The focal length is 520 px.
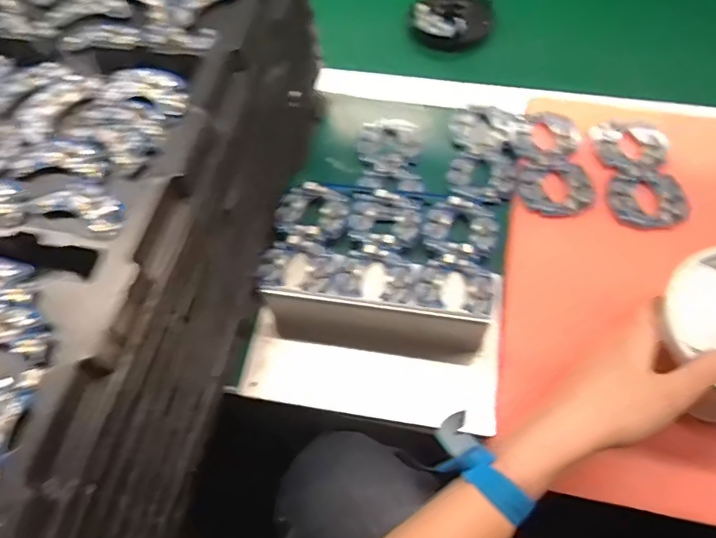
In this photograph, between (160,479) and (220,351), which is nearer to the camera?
(160,479)

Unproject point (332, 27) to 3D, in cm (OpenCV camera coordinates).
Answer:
(-6.0, -56.0, 120.4)

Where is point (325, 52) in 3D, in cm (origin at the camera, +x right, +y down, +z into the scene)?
(-7.9, -53.1, 127.1)

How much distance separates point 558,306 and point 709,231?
28.6 cm

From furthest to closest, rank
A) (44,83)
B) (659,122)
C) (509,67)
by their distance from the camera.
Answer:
1. (509,67)
2. (659,122)
3. (44,83)

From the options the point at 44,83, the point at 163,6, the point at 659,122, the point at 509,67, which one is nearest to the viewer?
the point at 44,83

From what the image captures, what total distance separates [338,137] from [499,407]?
14.13 inches

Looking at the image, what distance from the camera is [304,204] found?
1.637ft

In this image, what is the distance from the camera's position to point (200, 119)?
1.131 ft

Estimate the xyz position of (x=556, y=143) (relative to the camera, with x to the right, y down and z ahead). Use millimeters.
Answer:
(198, -126, 517)

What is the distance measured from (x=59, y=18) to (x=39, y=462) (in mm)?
368

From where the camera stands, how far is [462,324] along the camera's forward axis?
0.384 meters

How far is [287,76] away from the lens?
0.486 meters

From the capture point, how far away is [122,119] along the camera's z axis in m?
0.371

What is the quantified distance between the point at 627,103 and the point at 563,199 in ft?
0.510

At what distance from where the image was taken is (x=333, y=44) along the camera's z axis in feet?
4.061

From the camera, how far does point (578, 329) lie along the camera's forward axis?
0.406 m

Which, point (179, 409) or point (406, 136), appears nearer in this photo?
point (179, 409)

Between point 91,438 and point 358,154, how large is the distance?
0.378 m

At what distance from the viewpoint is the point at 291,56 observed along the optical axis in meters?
0.492

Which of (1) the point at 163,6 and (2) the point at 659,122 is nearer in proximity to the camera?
(1) the point at 163,6

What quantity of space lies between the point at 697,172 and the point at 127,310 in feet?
1.814

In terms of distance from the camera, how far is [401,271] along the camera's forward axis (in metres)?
0.458
